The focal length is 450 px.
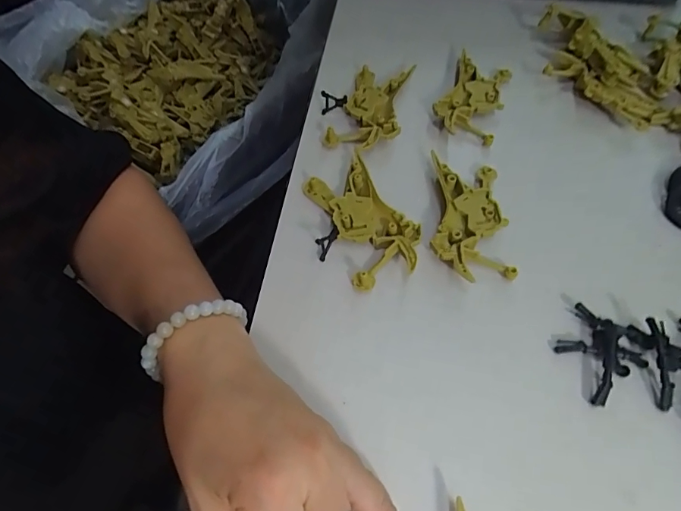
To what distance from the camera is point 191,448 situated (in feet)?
0.602

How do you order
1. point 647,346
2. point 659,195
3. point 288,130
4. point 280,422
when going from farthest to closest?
point 288,130 → point 659,195 → point 647,346 → point 280,422

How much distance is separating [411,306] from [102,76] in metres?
0.633

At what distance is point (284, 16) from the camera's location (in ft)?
2.288

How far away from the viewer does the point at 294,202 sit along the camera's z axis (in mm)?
315

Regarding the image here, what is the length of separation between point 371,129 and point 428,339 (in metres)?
0.161

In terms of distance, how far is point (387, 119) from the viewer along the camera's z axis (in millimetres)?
344

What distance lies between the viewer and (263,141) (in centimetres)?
52.9

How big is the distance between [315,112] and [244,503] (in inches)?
11.61

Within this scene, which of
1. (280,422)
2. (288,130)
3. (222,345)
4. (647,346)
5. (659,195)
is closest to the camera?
(280,422)

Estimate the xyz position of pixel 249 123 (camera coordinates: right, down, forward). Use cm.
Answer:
(-10.4, -15.1, 51.6)

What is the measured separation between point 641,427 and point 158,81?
0.705m

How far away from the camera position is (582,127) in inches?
13.96

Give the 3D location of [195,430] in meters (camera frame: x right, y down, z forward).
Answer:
(-0.059, 0.072, 0.184)

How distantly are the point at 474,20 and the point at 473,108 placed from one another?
0.218m

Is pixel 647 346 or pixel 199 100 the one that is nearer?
pixel 647 346

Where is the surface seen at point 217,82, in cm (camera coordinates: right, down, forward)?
(-19.8, -27.9, 72.2)

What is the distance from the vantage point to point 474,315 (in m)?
0.272

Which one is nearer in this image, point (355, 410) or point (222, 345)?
point (222, 345)

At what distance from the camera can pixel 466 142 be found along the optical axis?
0.347m

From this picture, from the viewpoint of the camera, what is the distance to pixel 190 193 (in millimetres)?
475

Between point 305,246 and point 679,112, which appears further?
point 679,112

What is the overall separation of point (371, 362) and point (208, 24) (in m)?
0.692
